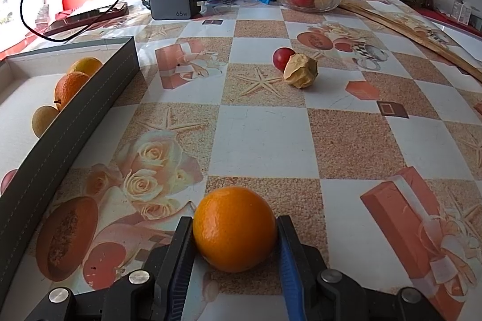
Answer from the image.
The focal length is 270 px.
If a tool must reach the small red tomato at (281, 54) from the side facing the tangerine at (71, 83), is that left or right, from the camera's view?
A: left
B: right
A

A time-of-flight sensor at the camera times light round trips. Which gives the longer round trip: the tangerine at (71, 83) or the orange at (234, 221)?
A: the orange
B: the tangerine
B

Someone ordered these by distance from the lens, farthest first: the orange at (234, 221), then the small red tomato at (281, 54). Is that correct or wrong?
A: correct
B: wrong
B

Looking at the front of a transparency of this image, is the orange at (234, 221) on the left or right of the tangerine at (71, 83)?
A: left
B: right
B

